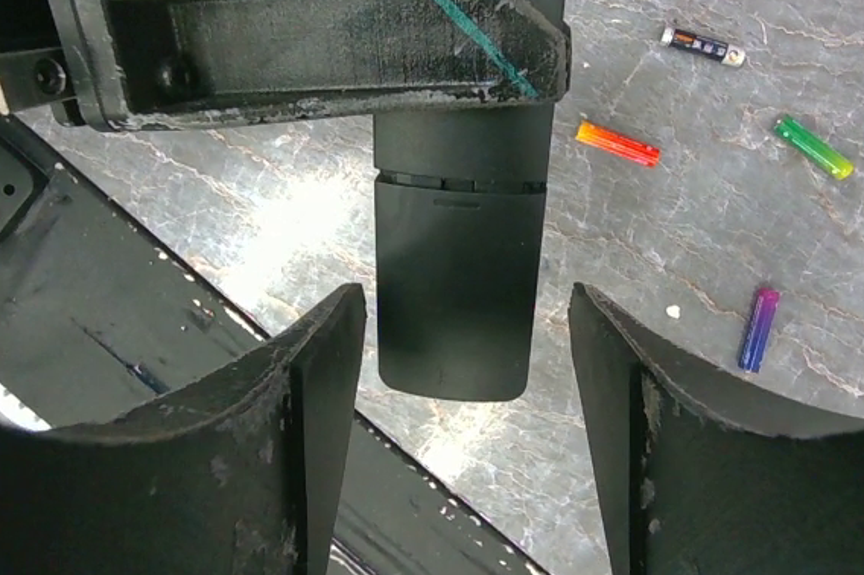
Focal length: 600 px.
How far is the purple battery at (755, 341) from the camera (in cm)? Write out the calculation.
Physical size ≈ 4.2 cm
Endpoints: (747, 370), (770, 290)
Size in the image = √((770 - 747)² + (370 - 290)²) = 83 px
Depth = focal length × physical size / size in the image = 600 × 4.2 / 83 = 30.4 cm
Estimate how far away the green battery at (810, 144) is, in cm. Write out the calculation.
Physical size ≈ 4.4 cm
Endpoints: (778, 120), (848, 174)
Size in the image = √((848 - 778)² + (174 - 120)²) = 88 px
Depth = focal length × physical size / size in the image = 600 × 4.4 / 88 = 30.0 cm
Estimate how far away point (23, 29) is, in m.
0.101
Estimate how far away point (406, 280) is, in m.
0.136
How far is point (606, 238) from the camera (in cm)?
31.0
